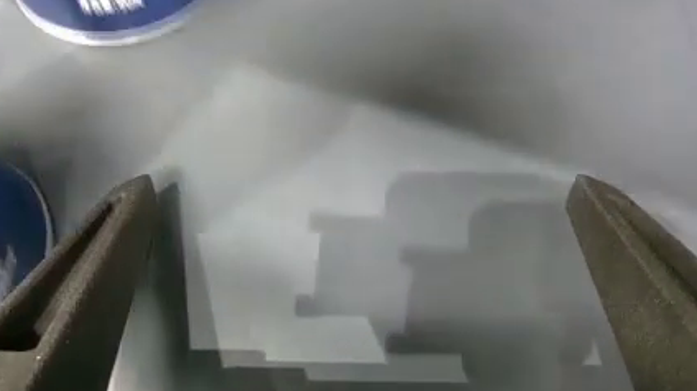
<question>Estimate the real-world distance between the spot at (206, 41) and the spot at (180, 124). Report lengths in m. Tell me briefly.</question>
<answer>Roughly 0.028 m in a straight line.</answer>
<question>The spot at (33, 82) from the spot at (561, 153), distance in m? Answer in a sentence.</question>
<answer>My estimate is 0.158 m.</answer>
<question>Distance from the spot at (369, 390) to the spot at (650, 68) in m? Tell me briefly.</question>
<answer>About 0.118 m apart.</answer>
